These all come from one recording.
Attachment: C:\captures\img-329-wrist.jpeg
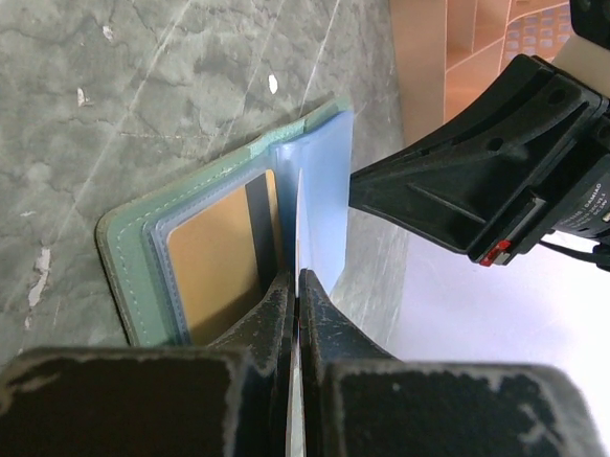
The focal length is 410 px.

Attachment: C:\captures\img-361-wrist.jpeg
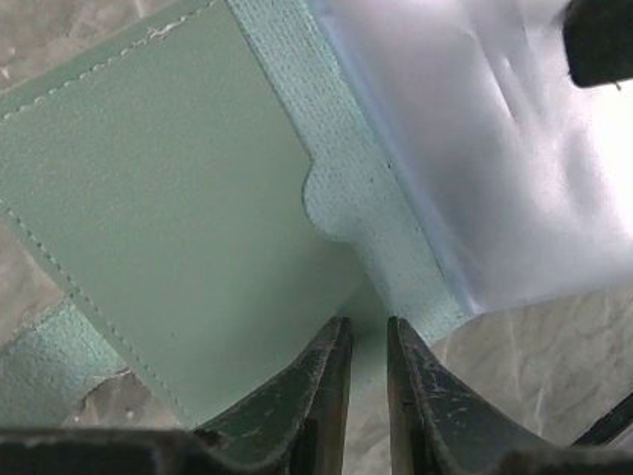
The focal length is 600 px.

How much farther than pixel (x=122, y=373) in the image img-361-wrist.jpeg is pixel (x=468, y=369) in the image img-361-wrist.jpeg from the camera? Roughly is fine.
3 cm.
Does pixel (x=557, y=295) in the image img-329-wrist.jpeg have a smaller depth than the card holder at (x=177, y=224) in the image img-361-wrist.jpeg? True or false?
False.
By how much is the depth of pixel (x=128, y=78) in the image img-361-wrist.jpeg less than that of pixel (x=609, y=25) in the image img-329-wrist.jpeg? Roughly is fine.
7 cm.
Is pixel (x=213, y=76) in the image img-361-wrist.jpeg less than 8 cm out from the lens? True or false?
False.
